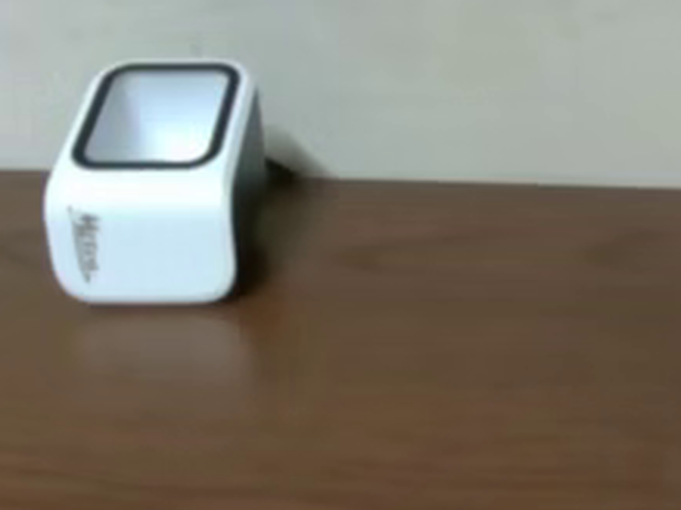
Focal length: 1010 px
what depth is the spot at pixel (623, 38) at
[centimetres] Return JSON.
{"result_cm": 55}
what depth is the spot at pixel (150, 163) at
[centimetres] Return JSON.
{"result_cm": 49}
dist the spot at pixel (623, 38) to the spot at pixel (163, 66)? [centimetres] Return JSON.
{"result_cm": 25}
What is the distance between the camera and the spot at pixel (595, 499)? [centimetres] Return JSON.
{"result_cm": 36}
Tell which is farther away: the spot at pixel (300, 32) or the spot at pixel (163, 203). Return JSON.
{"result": "spot at pixel (300, 32)"}
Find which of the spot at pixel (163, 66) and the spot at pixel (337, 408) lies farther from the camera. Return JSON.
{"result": "spot at pixel (163, 66)"}
